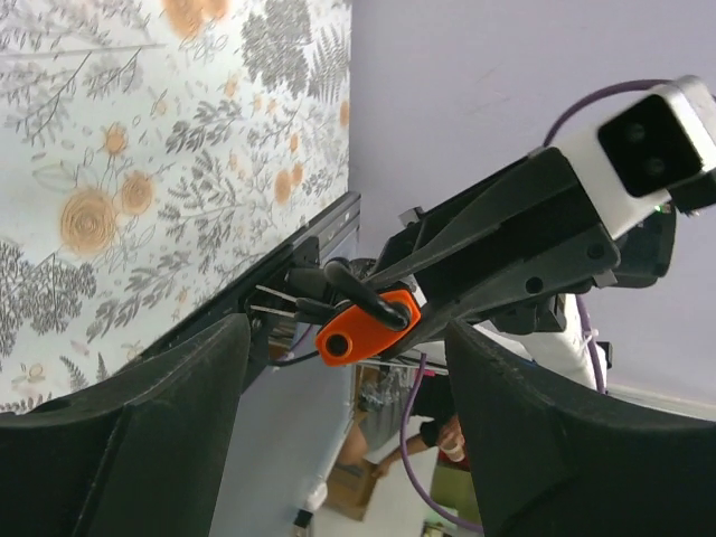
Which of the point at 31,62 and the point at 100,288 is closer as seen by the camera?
the point at 31,62

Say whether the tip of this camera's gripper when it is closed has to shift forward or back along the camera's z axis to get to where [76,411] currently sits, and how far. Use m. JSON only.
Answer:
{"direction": "back", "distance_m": 0.080}

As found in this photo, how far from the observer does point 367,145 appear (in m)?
0.72

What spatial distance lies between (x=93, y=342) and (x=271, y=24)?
1.087 ft

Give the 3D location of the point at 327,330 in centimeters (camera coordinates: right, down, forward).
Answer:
(-0.9, 2.2, 17.0)

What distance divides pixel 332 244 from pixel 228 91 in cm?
34.3

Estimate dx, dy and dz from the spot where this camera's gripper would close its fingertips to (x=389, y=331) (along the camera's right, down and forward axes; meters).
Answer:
(0.017, 0.005, 0.020)

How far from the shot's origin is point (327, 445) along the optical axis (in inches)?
34.49

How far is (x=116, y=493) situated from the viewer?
68 millimetres

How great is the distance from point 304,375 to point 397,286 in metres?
0.52

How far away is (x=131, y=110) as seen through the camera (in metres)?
0.28

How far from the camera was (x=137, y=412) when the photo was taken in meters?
0.07

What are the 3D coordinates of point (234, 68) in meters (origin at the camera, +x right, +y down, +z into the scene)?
(-0.100, -0.177, 0.378)

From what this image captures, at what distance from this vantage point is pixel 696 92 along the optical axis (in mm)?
185

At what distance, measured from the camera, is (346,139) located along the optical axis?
2.229 feet

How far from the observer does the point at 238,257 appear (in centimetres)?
43.7

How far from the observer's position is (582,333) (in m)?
0.43

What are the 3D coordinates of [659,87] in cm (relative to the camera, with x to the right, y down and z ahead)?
(13.5, -8.1, 18.9)

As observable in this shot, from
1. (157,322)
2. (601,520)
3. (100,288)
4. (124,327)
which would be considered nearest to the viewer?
(601,520)

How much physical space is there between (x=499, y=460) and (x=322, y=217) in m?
0.57

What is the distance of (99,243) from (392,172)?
53.2 centimetres

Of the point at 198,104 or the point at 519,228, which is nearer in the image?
the point at 519,228

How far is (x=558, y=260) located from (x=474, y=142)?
0.51m

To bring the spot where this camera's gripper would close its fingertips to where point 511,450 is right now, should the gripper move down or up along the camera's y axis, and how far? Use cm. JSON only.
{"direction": "down", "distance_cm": 1.8}

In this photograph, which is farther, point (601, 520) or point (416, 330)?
point (416, 330)

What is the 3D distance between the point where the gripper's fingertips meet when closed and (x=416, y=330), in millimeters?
53

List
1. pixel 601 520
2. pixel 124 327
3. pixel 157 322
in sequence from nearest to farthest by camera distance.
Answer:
pixel 601 520, pixel 124 327, pixel 157 322
